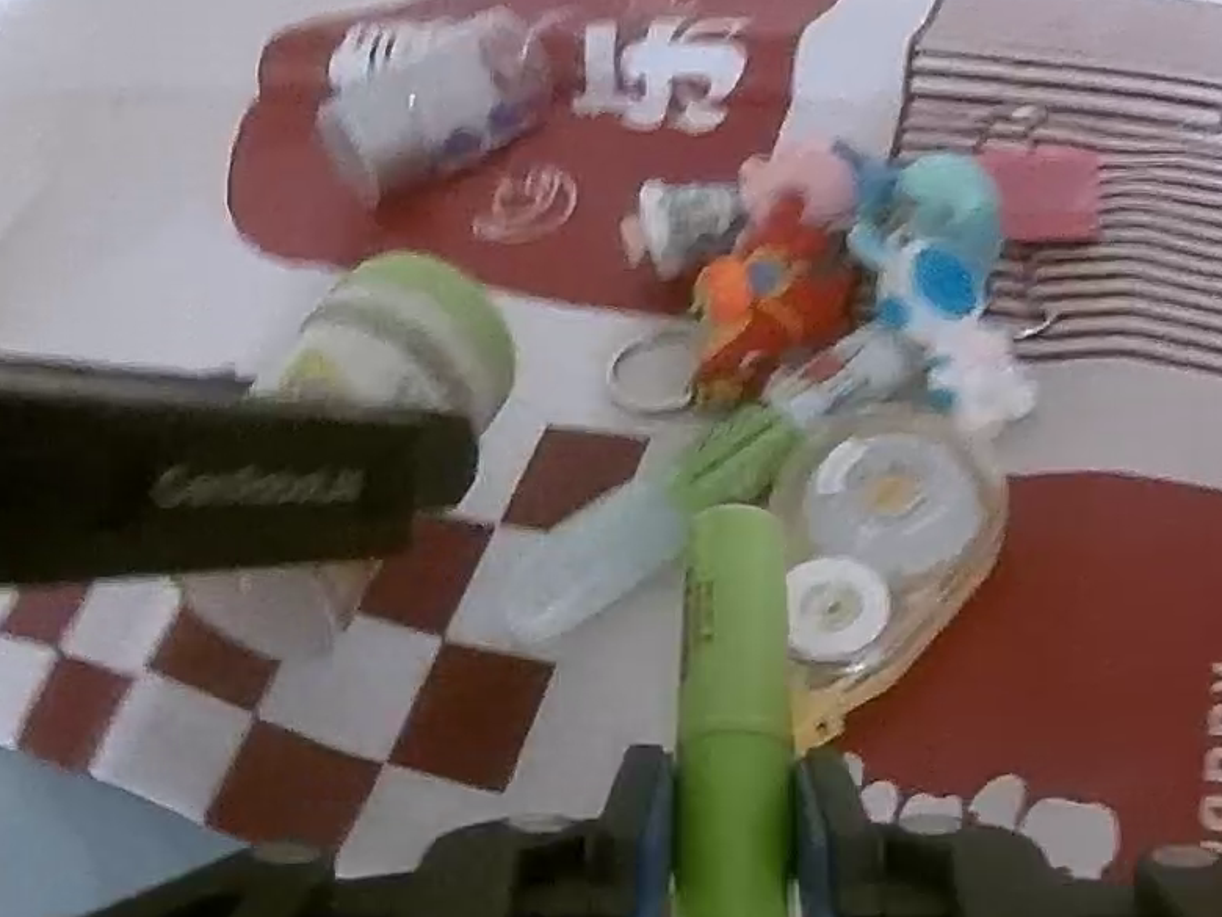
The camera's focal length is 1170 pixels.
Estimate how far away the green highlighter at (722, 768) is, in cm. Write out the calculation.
Actual span ≈ 1.3 cm
Edges: (679, 768), (790, 768)
Apparent span = 790 - 679 = 111 px
Distance from the camera = focal length * actual span / apparent span = 1170 * 1.3 / 111 = 13.7 cm
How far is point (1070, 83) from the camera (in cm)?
34.0
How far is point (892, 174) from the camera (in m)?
0.303
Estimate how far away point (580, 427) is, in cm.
28.6
